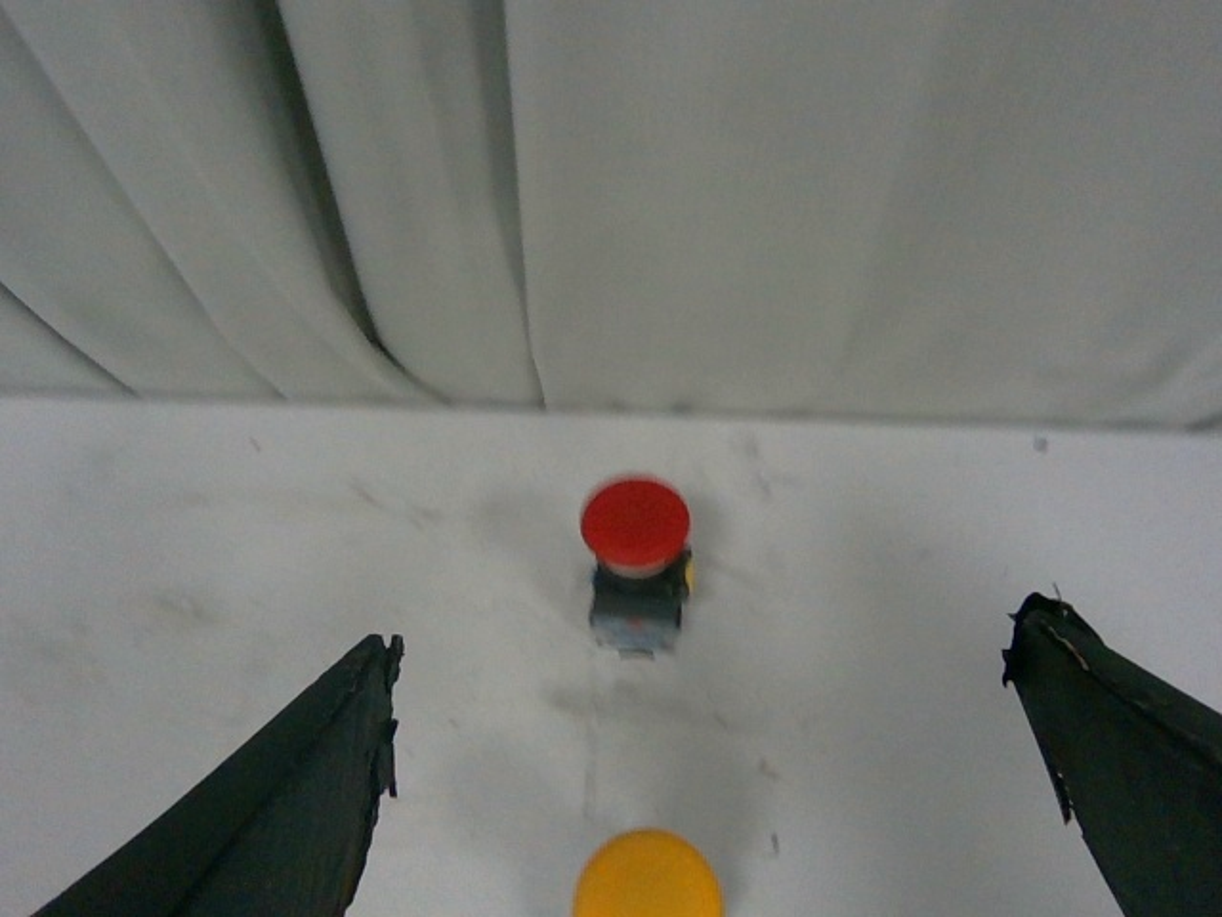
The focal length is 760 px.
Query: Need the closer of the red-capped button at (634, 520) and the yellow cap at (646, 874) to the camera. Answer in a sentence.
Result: It looks like the yellow cap is nearer.
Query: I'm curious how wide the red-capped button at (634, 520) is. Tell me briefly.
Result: Around 1.4 inches across.
